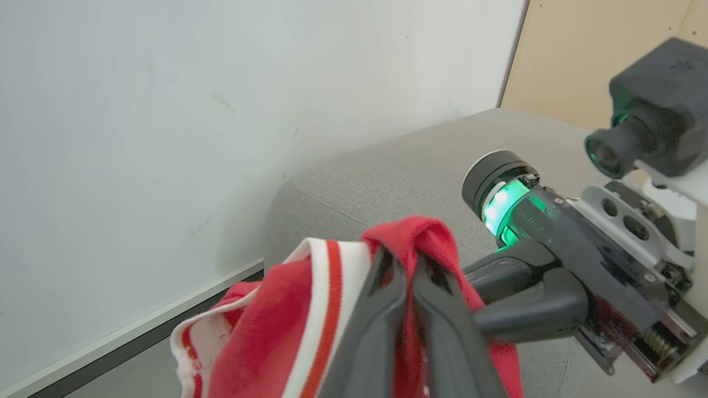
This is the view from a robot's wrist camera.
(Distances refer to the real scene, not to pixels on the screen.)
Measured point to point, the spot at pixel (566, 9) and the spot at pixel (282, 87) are 1311 millimeters apart.
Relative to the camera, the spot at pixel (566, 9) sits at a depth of 1370 millimeters.
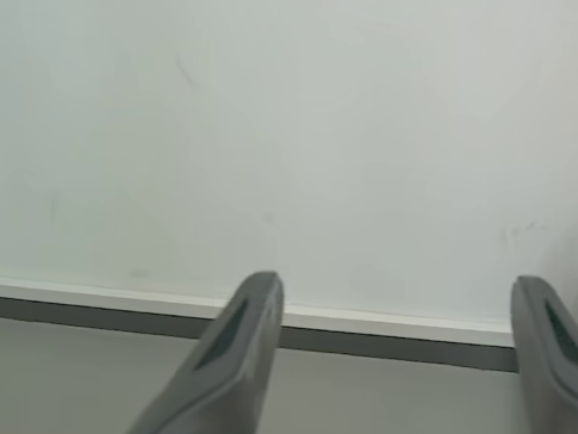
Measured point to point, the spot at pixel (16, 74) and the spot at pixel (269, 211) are 312 millimeters apart.
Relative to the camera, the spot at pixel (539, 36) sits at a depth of 515 millimeters.
